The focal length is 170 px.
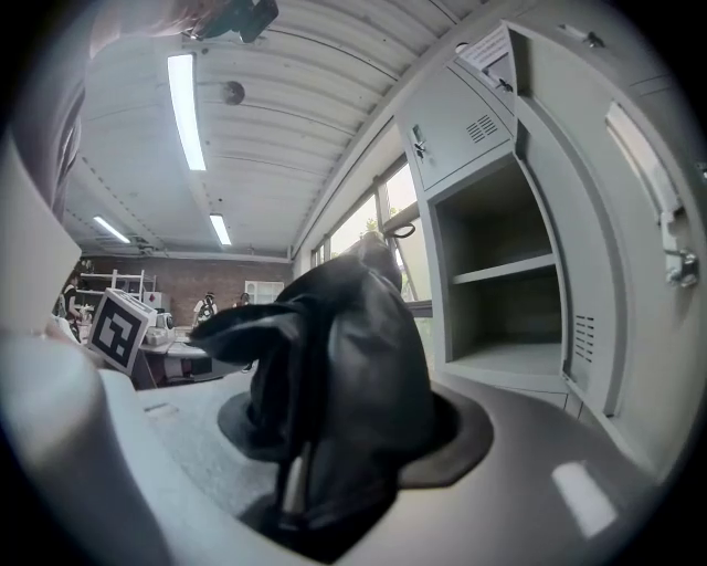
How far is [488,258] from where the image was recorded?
57.1cm

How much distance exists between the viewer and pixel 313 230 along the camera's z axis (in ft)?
10.172

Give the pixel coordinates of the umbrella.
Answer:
[344, 344]

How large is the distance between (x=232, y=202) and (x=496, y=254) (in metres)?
3.399

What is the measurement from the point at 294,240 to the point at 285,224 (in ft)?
2.563

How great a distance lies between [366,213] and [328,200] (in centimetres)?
67.9

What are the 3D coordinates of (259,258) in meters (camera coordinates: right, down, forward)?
(-2.459, -0.626, 3.960)

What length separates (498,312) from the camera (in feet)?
1.766

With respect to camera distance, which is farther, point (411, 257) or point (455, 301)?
point (411, 257)

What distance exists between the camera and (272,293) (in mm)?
4096

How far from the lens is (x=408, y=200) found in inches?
59.48

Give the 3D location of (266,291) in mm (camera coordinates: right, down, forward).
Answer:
(-2267, 234, 4045)

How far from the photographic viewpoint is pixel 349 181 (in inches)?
74.46

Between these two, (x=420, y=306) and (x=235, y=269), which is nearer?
(x=420, y=306)

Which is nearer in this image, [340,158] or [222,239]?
[340,158]

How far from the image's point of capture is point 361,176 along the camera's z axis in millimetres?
1811

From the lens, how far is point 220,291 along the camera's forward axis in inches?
140.89

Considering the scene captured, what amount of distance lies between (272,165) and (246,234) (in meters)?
2.182
